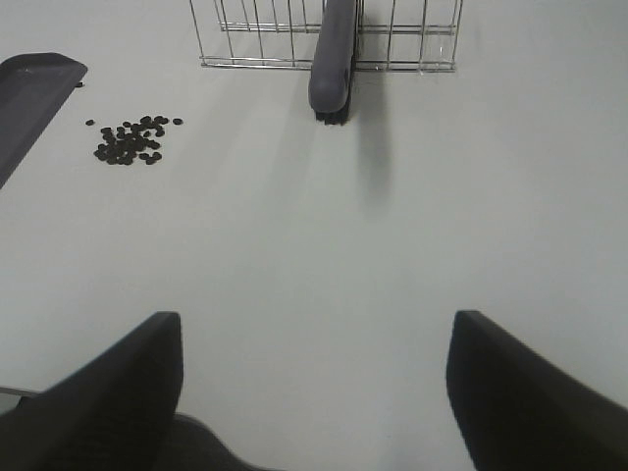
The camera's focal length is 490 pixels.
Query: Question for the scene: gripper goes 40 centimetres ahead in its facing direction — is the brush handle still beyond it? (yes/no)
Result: no
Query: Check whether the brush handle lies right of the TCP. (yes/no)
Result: yes
